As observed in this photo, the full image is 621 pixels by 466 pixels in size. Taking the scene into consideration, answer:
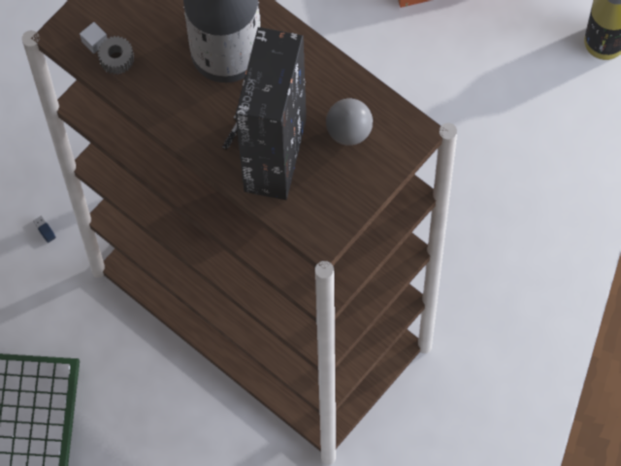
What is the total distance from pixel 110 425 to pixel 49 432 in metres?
0.073

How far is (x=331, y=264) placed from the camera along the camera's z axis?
2.047 m

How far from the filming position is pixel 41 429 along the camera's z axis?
8.672 feet

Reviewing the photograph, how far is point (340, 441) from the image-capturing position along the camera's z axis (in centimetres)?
263.6

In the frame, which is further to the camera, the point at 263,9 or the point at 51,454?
the point at 51,454

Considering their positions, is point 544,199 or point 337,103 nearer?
point 337,103

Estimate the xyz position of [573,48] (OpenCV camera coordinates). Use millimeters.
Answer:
(330, -231, 2830)

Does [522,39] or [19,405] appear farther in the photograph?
[522,39]

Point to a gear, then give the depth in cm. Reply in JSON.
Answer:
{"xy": [112, 49], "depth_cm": 211.6}

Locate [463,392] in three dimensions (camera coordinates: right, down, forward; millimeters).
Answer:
(181, 189, 2670)

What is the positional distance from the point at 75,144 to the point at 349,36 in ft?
1.214

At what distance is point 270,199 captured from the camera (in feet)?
6.792

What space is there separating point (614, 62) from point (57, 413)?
816 mm

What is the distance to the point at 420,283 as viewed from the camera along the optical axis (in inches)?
107.08

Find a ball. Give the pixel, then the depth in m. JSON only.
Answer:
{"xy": [348, 121], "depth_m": 2.052}

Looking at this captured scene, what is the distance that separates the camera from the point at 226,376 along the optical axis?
8.797 feet

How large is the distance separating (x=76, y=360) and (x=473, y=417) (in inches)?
18.70

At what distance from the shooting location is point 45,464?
2628mm

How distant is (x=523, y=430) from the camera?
2653 mm
